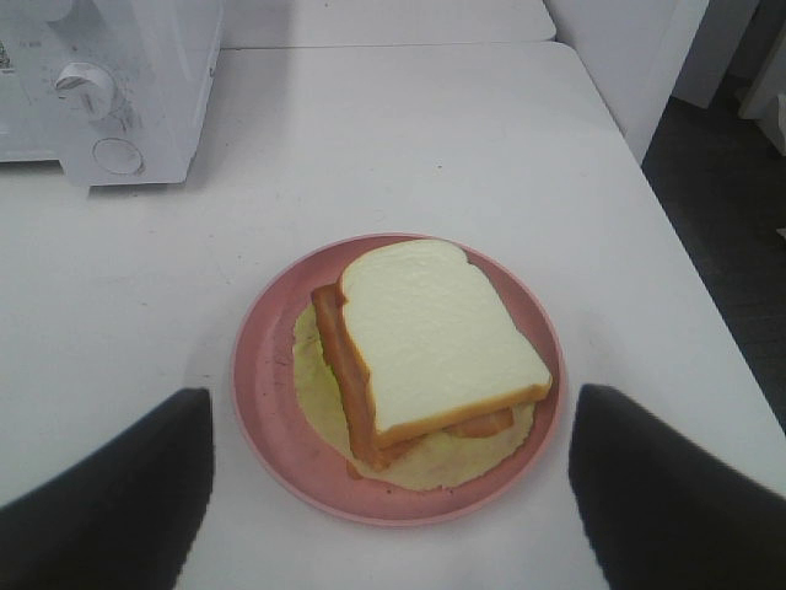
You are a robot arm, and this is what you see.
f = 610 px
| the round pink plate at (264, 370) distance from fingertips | 11.8 in |
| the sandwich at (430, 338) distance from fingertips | 10.0 in |
